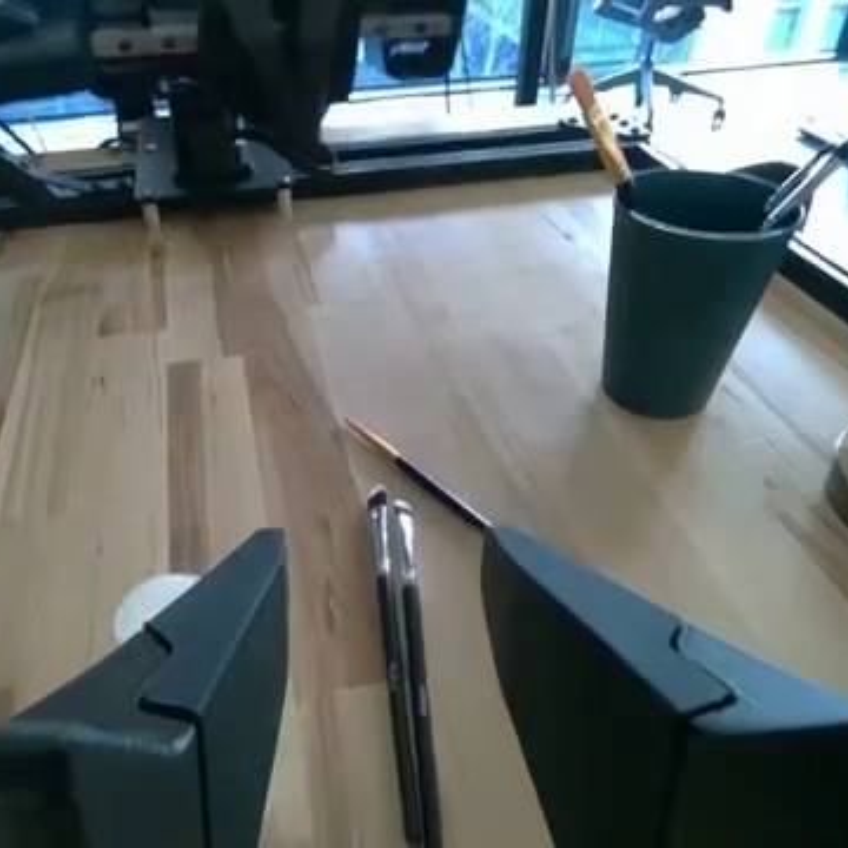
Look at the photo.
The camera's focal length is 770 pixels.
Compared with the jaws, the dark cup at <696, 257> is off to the right.
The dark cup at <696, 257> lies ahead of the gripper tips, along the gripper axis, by 23.6 cm.
